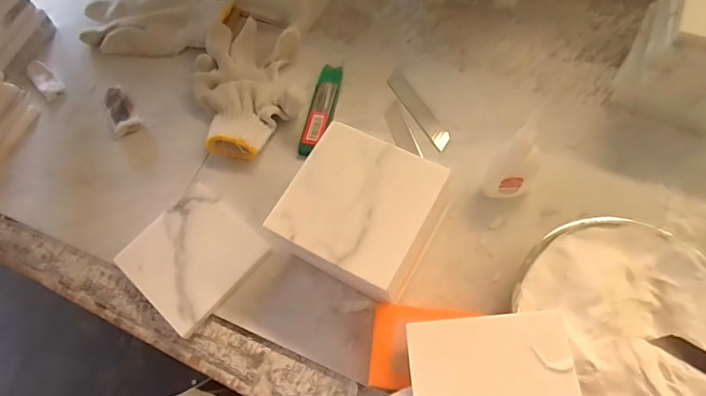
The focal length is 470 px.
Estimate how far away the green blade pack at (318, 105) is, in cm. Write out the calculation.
Endpoints: (332, 66), (306, 157)
True size ≈ 9.4 cm
Size in pixels = √((332 − 306)² + (157 − 66)²) = 95 px
Depth = focal length × true size / size in pixels = 470 × 9.4 / 95 = 46.5 cm
